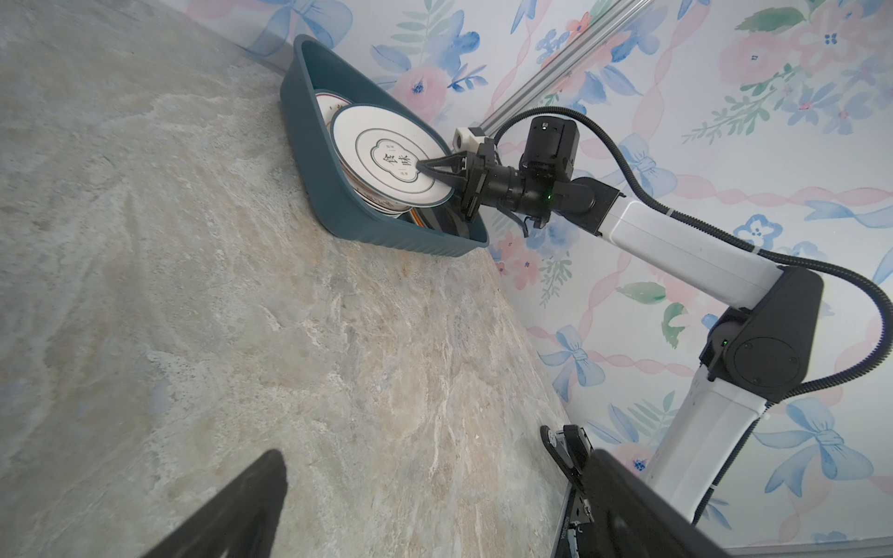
Operator: The dark teal plastic bin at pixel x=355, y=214 — how much sideways and how much up or down to line up in m? Roughly is fine. Format: JSON Count right and up as positive.
Robot: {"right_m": -0.08, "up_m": 0.00}
